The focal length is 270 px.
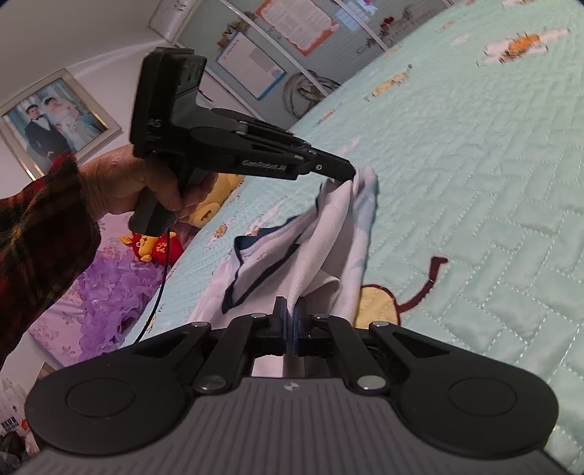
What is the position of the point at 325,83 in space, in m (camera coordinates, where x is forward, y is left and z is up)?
(2.052, -0.273, 1.317)

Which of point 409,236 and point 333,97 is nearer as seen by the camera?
point 409,236

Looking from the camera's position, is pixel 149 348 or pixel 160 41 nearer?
pixel 149 348

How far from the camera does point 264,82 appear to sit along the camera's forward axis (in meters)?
2.187

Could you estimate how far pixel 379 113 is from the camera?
39.7 cm

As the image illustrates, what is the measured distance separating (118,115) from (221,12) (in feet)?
4.266

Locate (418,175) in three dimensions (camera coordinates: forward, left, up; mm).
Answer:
(192, -97, 48)

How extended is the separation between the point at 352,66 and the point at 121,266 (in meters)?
2.133

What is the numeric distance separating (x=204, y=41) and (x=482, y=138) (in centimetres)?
274.8

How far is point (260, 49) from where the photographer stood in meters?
1.953

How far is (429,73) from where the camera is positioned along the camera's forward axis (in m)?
0.350

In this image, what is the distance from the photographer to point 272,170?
0.198 m

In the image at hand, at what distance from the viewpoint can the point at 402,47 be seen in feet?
2.490

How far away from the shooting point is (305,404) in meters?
0.051

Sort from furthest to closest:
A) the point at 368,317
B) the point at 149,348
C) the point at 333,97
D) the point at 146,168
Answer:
1. the point at 333,97
2. the point at 146,168
3. the point at 368,317
4. the point at 149,348

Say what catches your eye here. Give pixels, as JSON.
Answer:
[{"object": "framed photograph", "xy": [55, 121]}, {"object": "dark red plaid sleeve", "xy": [43, 234]}]

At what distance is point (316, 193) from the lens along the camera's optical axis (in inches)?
13.86

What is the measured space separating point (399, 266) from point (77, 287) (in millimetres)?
1383
